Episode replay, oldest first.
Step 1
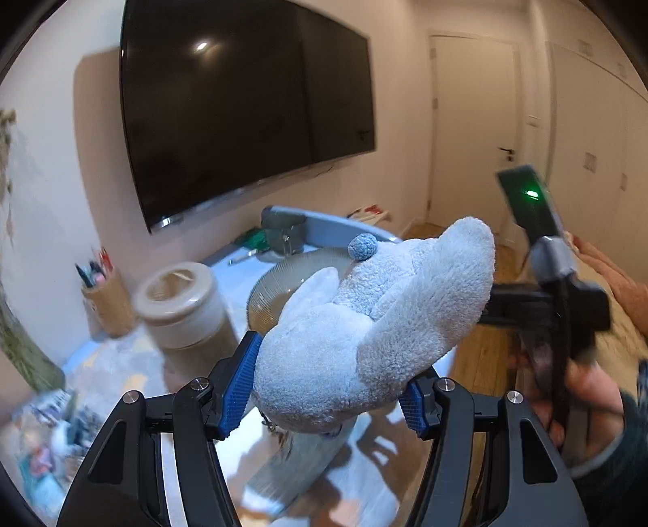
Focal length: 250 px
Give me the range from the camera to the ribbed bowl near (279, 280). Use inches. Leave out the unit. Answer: 15.9
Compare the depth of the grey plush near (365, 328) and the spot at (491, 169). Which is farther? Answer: spot at (491, 169)
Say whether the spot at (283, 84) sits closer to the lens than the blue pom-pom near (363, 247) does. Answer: Nope.
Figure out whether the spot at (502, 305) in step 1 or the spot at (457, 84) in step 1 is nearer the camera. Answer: spot at (502, 305) in step 1
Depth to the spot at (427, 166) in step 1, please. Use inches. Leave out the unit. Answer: 82.6
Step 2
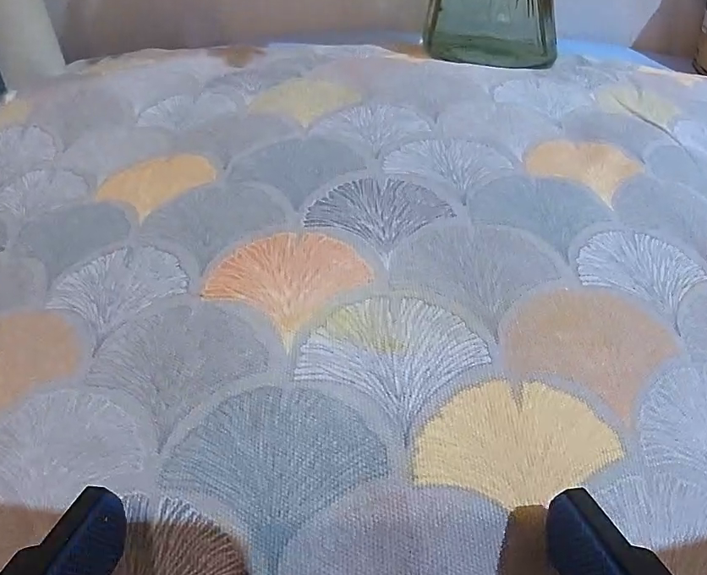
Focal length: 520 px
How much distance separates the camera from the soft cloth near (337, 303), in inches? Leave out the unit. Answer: 6.4
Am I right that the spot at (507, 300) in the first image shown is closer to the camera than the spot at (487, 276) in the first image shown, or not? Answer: Nope.
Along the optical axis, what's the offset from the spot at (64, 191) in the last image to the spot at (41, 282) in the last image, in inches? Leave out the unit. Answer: -1.7
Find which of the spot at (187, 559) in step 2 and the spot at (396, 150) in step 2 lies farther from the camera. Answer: spot at (396, 150) in step 2
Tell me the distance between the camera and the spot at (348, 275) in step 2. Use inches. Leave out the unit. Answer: 6.7
